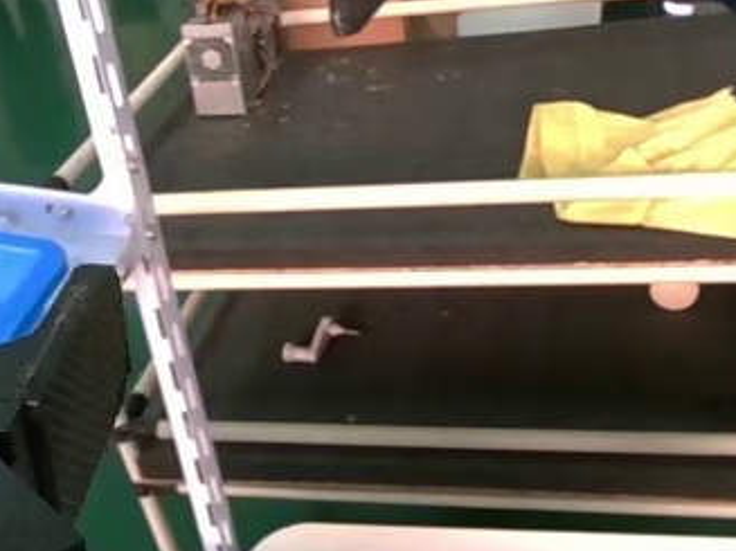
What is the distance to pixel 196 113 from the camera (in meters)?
1.563

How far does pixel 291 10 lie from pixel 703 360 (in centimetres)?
90.6

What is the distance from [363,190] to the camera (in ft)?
3.828

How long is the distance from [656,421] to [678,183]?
0.439 m

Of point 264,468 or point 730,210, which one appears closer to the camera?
point 730,210

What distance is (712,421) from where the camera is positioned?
137.4 cm

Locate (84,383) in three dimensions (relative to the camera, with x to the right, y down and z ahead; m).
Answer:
(-0.039, 0.015, 0.137)

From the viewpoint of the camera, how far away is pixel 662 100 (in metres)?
1.360

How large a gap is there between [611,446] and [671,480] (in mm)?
90

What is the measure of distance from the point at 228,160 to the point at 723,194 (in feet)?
2.252

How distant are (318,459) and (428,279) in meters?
0.410

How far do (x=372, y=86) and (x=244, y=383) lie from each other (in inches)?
20.67

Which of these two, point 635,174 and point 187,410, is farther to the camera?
point 635,174

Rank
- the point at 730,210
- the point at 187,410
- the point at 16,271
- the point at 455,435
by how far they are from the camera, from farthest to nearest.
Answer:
the point at 455,435
the point at 730,210
the point at 187,410
the point at 16,271

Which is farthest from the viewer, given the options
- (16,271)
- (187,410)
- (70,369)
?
(187,410)

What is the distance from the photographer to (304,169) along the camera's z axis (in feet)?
4.445

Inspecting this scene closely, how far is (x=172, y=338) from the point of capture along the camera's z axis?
71.9 centimetres

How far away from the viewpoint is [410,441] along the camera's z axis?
141.9 cm

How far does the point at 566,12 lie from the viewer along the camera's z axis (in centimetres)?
193.2

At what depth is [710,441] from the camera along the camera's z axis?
1327 millimetres

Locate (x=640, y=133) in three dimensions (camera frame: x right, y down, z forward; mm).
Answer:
(339, -177, 1210)

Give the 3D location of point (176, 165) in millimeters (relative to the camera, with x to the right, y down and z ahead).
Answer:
(-275, -160, 1410)

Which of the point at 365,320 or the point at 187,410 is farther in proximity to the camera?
the point at 365,320
